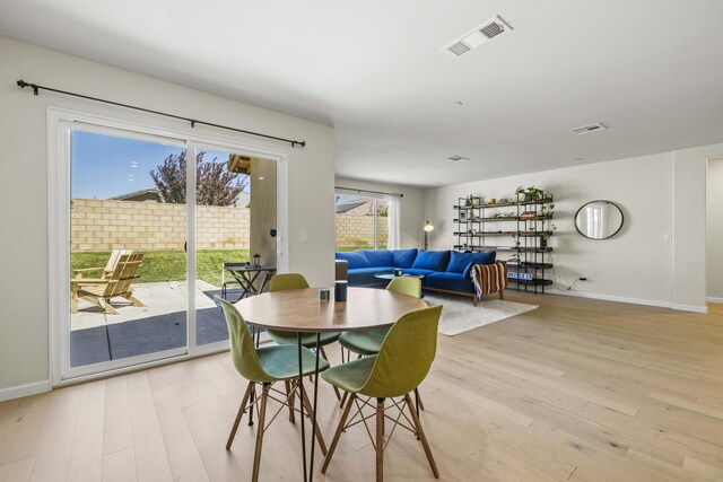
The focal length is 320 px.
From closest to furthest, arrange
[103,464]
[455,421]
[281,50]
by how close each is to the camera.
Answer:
1. [103,464]
2. [455,421]
3. [281,50]

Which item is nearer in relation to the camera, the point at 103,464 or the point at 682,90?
the point at 103,464

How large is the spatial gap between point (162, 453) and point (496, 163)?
19.6ft

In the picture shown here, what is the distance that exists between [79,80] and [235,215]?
5.08 ft

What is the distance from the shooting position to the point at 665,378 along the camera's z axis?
255 cm

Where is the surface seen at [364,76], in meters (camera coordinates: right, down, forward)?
(0.02, -1.40, 2.72)

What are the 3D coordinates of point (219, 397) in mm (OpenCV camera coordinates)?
(-997, 1105, 2262)

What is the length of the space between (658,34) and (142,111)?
3828 mm

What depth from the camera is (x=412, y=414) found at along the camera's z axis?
5.21 ft

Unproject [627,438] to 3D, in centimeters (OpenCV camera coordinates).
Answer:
(149, 111, 181)

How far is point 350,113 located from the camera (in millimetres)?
3531

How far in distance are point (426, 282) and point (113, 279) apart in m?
4.70

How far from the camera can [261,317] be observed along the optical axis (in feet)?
5.08

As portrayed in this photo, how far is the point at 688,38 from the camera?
218cm

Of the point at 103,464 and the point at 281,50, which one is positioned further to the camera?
the point at 281,50

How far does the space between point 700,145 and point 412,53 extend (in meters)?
5.11

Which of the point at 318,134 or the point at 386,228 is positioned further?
the point at 386,228

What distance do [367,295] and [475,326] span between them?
2387mm

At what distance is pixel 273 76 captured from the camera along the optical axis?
271 cm

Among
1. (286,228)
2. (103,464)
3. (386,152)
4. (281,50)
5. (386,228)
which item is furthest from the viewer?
(386,228)

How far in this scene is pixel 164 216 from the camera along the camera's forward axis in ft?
9.66

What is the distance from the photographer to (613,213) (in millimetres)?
5656

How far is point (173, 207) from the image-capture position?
9.80 ft
